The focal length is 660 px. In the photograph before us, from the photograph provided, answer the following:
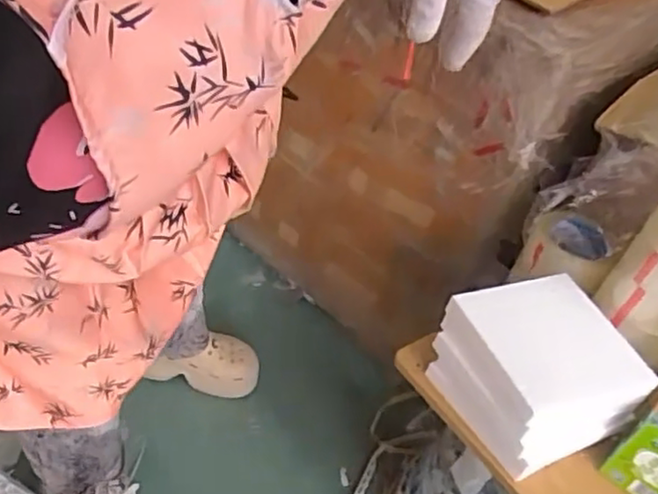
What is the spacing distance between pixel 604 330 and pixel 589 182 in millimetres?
193

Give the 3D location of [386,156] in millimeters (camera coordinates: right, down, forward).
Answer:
(91, -150, 1130)

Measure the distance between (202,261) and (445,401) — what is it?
36.1 cm

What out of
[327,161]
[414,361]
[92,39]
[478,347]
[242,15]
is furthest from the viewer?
[327,161]

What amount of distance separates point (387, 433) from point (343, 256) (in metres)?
0.350

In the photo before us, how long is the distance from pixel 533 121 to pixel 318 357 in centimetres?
70.3

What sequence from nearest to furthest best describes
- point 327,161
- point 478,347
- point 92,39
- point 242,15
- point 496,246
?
point 92,39, point 242,15, point 478,347, point 496,246, point 327,161

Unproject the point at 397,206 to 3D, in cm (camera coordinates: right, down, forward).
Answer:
(11.4, -7.0, 118.0)

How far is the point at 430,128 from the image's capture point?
1052 millimetres

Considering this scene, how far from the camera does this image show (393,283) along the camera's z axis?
1265 millimetres

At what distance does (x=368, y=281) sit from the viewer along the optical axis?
1.318 metres

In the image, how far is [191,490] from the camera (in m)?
1.141

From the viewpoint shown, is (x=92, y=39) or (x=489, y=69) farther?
(x=489, y=69)

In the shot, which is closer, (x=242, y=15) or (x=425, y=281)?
(x=242, y=15)

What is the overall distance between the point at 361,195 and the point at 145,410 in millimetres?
569

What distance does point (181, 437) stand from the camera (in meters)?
1.204

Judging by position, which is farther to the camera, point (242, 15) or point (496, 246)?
point (496, 246)

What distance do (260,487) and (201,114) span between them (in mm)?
1020

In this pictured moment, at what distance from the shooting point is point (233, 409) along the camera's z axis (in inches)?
50.91

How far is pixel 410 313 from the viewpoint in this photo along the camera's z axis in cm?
128.2

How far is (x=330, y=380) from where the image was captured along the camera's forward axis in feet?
4.542

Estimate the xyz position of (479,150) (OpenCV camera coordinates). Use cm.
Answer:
(21.3, -14.0, 100.5)

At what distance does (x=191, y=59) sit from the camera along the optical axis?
26.6cm
